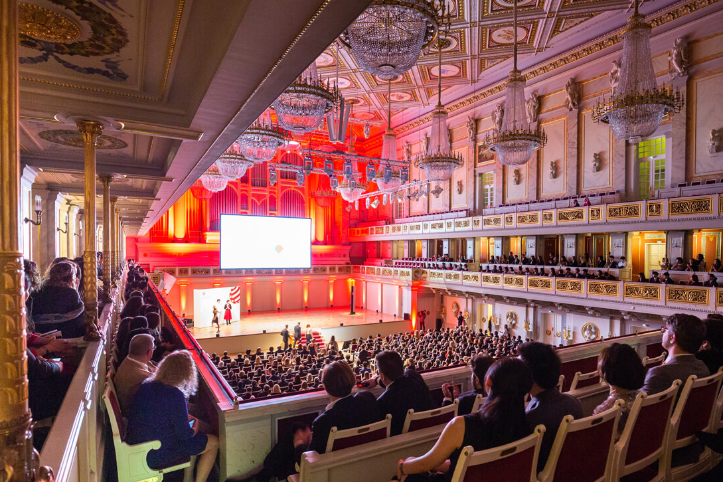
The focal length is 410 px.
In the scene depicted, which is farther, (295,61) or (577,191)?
(577,191)

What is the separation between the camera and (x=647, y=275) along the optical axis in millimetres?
13096

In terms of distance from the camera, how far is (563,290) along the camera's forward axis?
13.1 metres

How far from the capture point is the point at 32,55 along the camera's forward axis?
2932 millimetres

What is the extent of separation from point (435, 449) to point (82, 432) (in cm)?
176

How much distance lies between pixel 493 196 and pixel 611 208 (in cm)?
720

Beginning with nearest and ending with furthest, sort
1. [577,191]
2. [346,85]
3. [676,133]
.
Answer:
[676,133]
[577,191]
[346,85]

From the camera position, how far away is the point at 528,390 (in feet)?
6.61

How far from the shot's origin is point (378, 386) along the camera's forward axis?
11.3 ft

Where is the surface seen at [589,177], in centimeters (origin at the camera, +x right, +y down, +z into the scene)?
(847, -235, 1470)

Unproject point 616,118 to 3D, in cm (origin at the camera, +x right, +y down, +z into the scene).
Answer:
(467, -224, 722)

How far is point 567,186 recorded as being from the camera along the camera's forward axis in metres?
15.4

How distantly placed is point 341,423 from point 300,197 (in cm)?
2604

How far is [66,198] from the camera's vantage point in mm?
11858

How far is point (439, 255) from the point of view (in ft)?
74.6

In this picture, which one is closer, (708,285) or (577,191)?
(708,285)

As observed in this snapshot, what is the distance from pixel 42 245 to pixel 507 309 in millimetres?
15734

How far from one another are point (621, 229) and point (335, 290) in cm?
1901

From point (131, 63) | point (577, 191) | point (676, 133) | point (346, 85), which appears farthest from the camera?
point (346, 85)

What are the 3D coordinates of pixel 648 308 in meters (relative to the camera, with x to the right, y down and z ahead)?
(7.83, 1.84, 10.70)

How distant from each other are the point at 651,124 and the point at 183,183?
8.60 metres

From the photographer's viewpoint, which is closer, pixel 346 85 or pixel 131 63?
pixel 131 63

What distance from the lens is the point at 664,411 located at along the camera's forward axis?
246 centimetres
